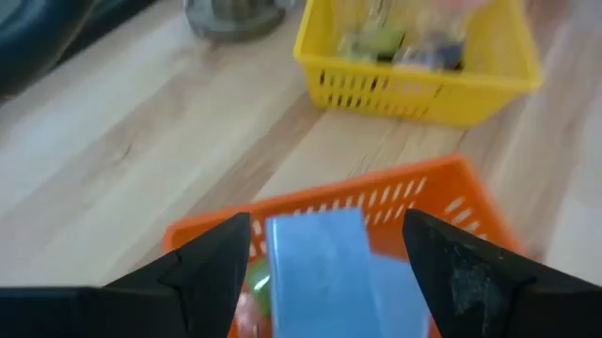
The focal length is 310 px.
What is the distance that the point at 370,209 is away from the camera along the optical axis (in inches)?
6.85

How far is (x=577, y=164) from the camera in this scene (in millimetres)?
221

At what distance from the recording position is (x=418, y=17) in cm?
19.5

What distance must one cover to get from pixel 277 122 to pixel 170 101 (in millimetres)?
91

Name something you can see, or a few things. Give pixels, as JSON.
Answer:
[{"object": "light-blue block", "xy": [320, 268]}]

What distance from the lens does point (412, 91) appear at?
7.98 inches

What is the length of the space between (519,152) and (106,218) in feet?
0.976

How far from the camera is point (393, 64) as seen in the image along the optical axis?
22.3 cm

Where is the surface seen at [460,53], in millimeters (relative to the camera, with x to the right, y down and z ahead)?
(124, -93, 238)

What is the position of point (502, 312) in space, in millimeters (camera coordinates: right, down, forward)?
(41, 29, 61)

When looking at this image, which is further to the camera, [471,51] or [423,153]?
[471,51]

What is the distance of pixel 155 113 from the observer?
24.4cm

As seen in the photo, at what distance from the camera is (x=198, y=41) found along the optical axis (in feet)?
0.939

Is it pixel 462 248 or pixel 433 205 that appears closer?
pixel 462 248

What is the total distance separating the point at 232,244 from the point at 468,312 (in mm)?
61

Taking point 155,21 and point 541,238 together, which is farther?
point 155,21

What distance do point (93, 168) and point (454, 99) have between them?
257mm

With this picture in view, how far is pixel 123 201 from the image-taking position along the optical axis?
206mm
